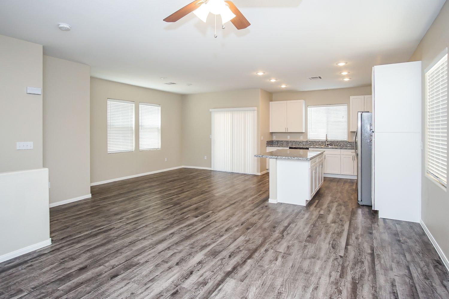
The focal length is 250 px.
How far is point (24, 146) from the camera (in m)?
3.713
